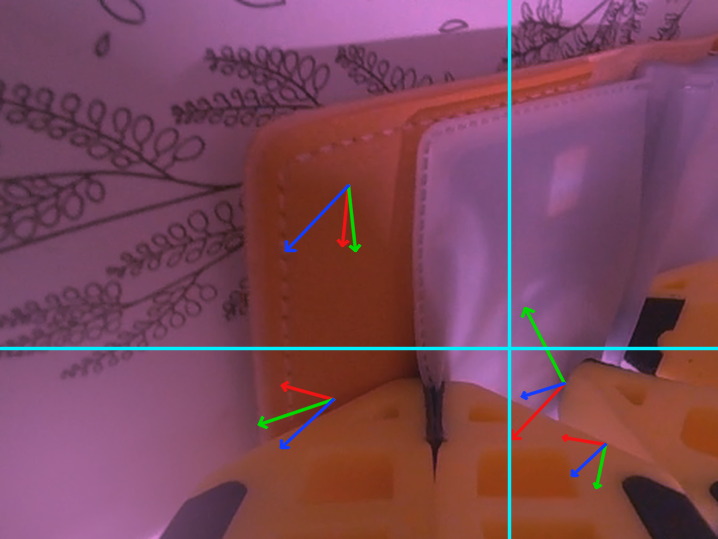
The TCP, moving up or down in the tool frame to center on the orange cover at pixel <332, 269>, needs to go 0.03 m up.
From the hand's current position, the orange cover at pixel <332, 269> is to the left.
